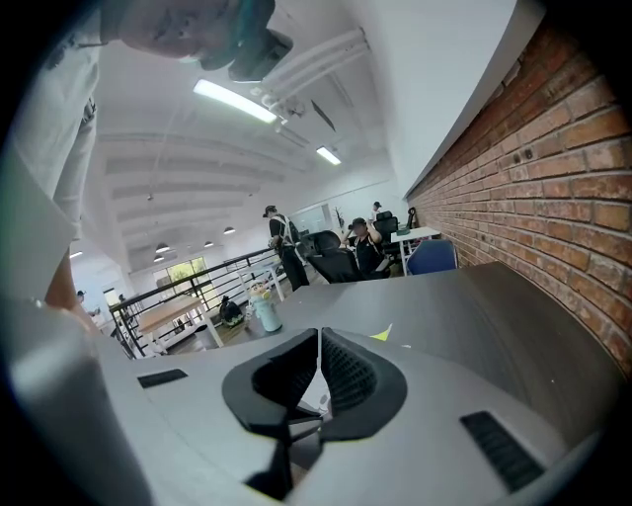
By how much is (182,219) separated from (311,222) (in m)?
4.991

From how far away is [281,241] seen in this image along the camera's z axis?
257.3cm

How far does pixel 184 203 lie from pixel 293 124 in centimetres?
452.0

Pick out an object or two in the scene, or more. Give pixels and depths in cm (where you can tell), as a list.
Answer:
- book [384,334]
- bottle [266,314]: 58.0 cm

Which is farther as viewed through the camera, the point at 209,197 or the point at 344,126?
the point at 209,197

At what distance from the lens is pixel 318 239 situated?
3.761 feet

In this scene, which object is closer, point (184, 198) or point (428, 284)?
point (428, 284)

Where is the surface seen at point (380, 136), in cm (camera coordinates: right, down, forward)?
(162.6, -316.8, 316.5)

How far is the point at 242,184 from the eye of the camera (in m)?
4.861

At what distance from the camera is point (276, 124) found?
5.934 feet

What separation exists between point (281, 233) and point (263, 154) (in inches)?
101.62

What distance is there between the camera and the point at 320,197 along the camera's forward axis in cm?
520.2

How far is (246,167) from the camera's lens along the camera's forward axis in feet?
13.114

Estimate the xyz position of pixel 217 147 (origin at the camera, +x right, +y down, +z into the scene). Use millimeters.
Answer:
(-2127, -2293, 2376)

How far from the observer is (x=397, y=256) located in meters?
2.988

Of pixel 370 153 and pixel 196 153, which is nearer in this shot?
pixel 196 153

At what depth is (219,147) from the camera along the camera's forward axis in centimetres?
241.3

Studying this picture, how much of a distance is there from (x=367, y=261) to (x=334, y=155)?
297.9 cm
